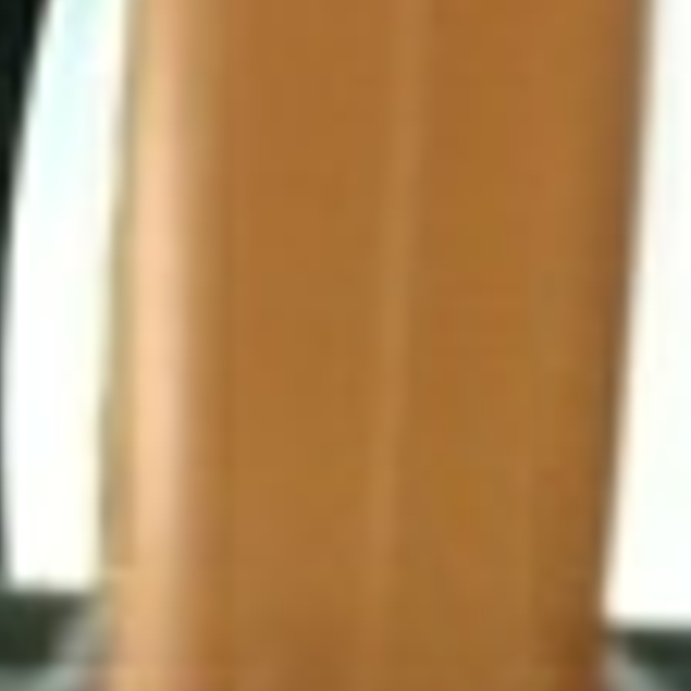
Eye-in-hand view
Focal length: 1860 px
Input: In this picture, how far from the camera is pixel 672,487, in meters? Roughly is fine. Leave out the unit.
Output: 0.20
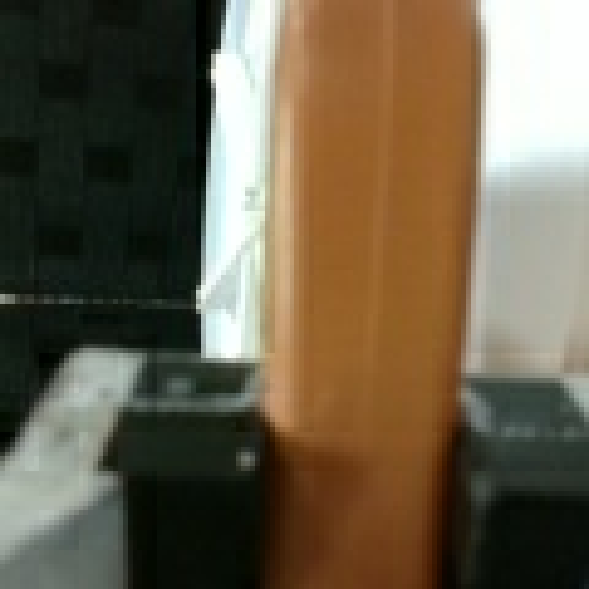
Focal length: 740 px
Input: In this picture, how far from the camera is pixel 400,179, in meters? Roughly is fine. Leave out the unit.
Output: 0.05
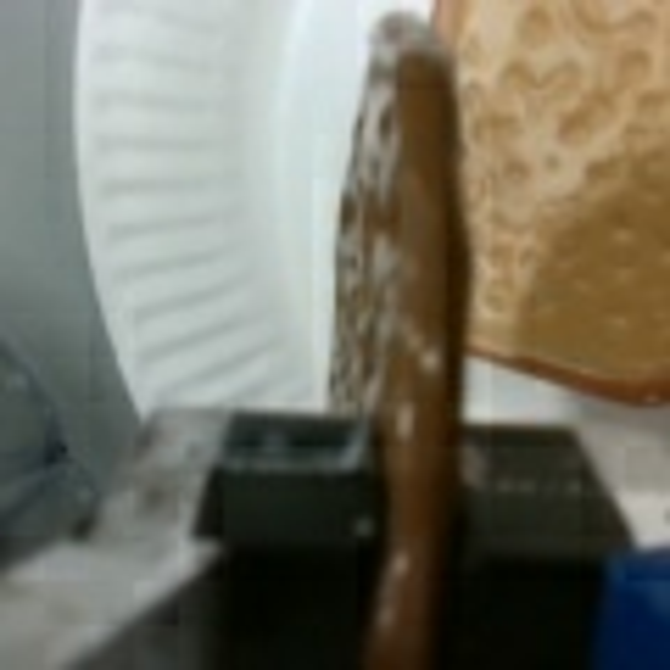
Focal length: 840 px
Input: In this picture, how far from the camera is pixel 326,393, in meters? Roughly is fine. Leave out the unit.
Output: 0.18
